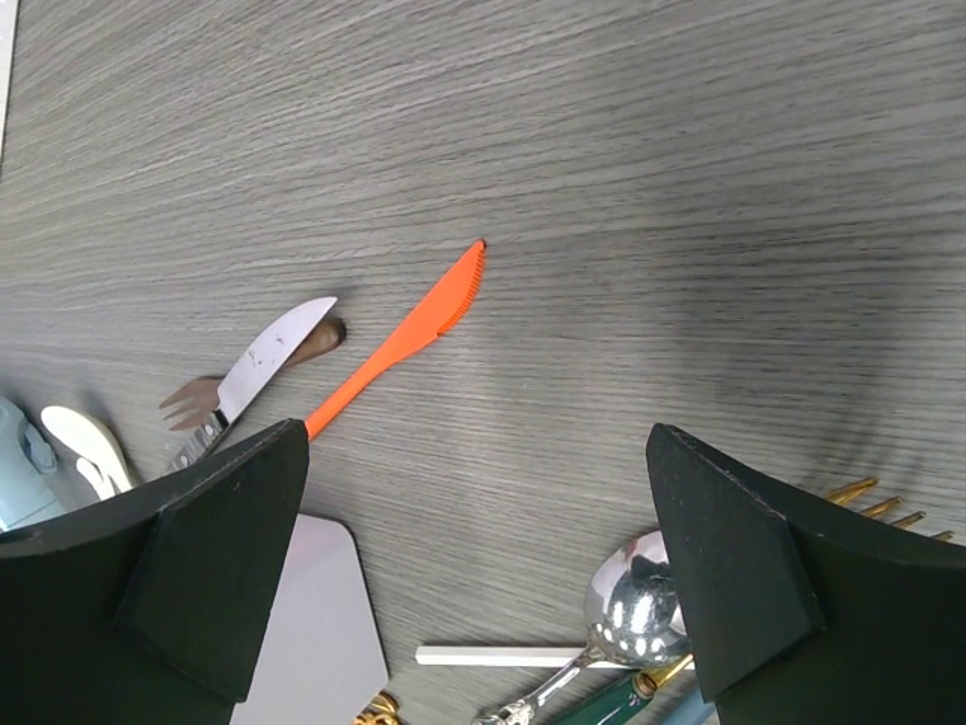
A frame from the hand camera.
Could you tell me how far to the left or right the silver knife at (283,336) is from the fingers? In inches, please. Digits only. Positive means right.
-3.2

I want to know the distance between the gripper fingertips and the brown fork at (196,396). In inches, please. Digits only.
8.8

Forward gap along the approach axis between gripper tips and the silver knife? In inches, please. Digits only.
3.2

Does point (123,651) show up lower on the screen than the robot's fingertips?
yes

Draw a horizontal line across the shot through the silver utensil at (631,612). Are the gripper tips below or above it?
above

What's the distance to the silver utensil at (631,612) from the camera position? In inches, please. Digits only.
7.3

